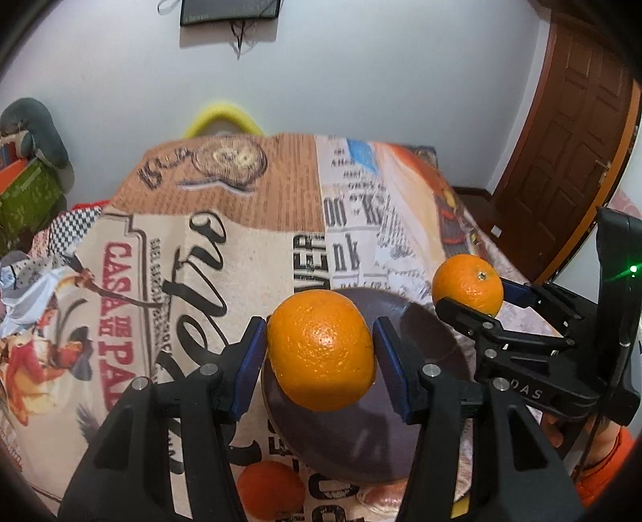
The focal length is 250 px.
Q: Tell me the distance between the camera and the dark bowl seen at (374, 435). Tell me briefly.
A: I'd estimate 6.2 inches.
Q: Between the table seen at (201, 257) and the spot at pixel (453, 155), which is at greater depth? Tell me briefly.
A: The spot at pixel (453, 155) is more distant.
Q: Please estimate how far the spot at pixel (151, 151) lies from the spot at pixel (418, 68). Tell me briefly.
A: roughly 50.8 inches
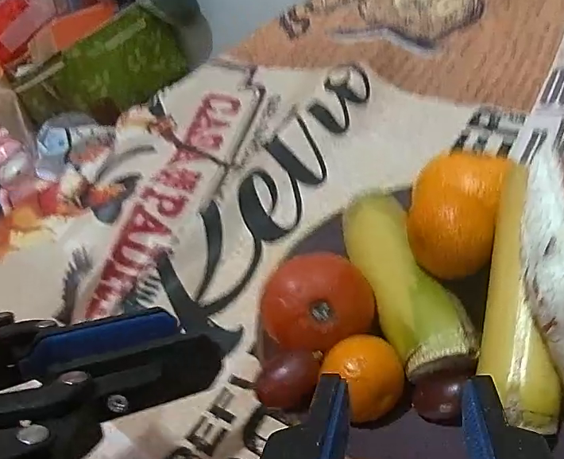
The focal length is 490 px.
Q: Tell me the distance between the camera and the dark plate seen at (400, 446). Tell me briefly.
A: I'd estimate 6.7 inches.
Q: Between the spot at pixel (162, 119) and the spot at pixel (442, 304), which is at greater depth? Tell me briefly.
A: The spot at pixel (162, 119) is more distant.
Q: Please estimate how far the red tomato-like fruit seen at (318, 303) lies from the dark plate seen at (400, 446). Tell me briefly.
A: roughly 2.5 inches
